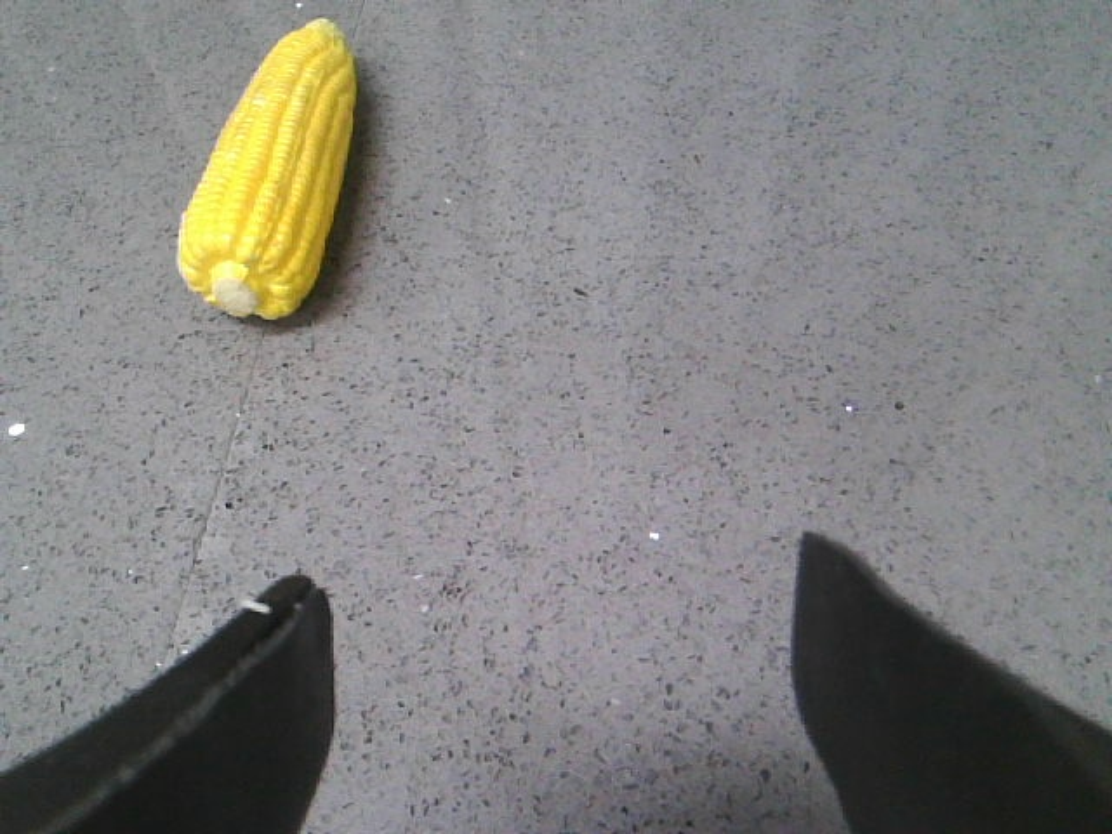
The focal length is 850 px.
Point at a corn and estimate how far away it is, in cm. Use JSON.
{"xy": [256, 221], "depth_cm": 30.5}
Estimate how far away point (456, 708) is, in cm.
24.5
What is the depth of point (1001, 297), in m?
0.332
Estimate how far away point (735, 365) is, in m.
0.316
